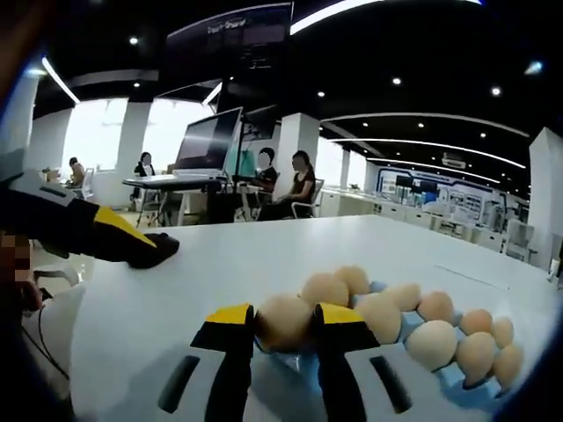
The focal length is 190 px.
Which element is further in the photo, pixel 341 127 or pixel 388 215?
pixel 341 127

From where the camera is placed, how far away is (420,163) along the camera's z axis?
16.225 ft

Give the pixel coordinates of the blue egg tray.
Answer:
(453, 383)

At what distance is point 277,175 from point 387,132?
4.047 metres

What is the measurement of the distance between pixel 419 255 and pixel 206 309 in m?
0.491

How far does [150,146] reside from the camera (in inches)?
130.73

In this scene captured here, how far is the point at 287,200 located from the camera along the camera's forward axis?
232.0 centimetres

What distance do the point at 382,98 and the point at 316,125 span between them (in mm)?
2137

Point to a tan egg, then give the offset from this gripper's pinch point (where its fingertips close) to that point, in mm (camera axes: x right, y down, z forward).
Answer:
(284, 323), offset (-11, 4, -33)

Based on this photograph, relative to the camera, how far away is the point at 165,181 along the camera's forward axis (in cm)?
38.6

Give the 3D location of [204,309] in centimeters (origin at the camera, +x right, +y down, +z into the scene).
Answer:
(-8.0, 9.2, 15.8)

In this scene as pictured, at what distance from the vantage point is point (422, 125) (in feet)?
10.489

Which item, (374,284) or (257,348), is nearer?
(257,348)

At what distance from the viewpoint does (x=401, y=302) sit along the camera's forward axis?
0.411 ft

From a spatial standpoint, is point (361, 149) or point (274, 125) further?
point (361, 149)

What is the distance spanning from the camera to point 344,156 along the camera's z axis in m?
5.693

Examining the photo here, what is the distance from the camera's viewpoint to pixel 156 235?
0.246 metres

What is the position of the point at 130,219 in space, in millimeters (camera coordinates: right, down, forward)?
(-3086, 19, 2781)

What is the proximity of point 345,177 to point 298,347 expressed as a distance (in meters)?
6.233
